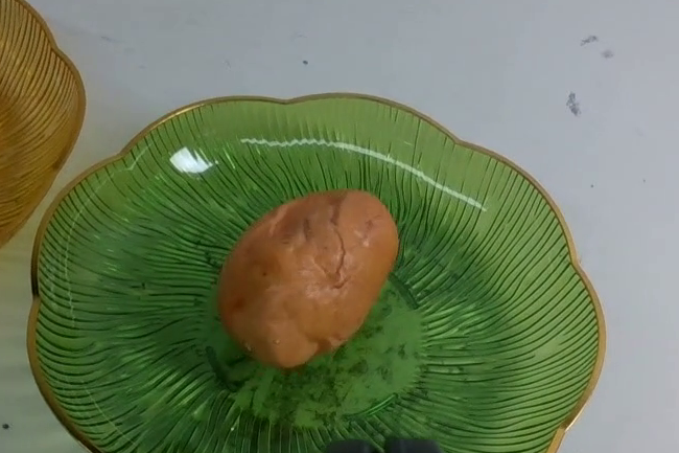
1. How wide is the potato at pixel (310, 261), for grasping purposes?
About 6.2 cm.
2. Distance, the potato at pixel (310, 261) to the green plate at pixel (468, 365)?
About 10.0 cm.
3. What's the depth of the potato at pixel (310, 261) in this frame?
About 39.4 cm.
4. So how far away from us is the green plate at pixel (468, 365) in this picture?
About 44.3 cm.
